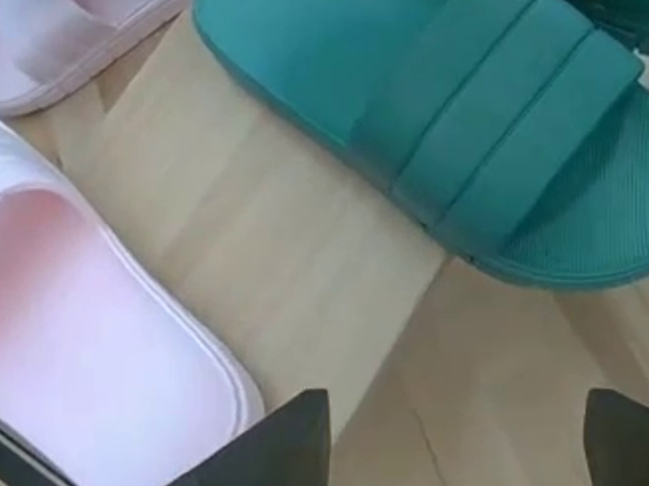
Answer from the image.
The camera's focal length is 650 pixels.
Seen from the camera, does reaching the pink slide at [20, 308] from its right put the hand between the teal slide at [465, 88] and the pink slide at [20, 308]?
Yes.

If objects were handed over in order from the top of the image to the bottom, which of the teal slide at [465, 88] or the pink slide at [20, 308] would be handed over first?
The teal slide.

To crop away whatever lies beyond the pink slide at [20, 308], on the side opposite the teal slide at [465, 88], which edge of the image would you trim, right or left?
Left.

